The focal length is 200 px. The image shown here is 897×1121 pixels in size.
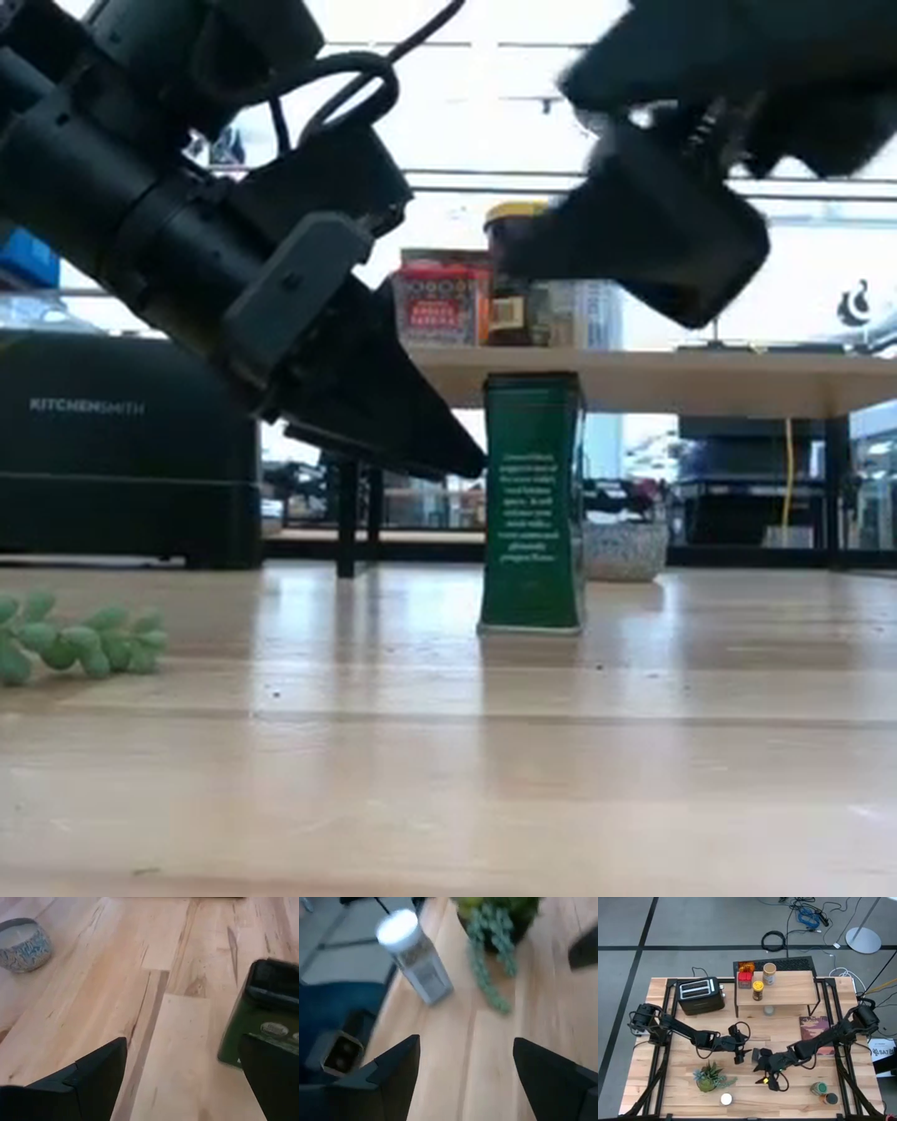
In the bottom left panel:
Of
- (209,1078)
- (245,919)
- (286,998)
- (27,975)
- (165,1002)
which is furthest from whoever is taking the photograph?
(245,919)

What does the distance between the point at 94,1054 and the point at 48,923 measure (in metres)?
0.281

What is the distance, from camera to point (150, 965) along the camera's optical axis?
0.225m

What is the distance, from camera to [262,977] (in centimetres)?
9.7

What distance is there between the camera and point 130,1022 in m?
0.185

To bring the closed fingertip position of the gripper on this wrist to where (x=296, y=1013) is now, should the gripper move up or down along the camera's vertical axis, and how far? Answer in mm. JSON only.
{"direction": "up", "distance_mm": 18}

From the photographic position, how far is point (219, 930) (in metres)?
0.250

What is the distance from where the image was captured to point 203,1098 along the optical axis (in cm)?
14.1

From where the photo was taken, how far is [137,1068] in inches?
6.27

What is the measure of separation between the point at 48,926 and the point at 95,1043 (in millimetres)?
209

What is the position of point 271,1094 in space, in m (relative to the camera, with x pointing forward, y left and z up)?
(0.074, -0.047, -0.033)

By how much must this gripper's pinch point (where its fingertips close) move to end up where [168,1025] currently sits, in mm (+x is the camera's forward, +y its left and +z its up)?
(70, 1, 6)

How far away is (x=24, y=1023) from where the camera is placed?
0.197m

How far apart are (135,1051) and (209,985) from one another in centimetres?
9.8

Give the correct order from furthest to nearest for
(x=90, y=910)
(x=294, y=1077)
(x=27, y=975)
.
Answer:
(x=90, y=910)
(x=27, y=975)
(x=294, y=1077)

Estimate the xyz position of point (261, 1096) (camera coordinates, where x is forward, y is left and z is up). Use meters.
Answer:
(0.081, -0.047, -0.037)

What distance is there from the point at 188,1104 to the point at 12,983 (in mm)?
222

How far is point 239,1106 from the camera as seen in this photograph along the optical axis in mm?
135

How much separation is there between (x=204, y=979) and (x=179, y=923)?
4.10 inches

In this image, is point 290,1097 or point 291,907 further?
point 291,907

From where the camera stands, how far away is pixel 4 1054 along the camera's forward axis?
0.180 m

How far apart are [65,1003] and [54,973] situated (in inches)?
1.95

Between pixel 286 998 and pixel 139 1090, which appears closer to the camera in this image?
pixel 286 998

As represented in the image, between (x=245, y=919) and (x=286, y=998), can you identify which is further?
(x=245, y=919)

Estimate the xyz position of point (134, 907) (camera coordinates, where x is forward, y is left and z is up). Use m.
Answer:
(0.300, 0.022, 0.150)

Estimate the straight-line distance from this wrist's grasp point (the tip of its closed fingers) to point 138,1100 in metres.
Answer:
0.064

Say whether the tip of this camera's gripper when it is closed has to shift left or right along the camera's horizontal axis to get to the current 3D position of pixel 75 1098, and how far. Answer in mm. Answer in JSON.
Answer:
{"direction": "left", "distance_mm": 40}
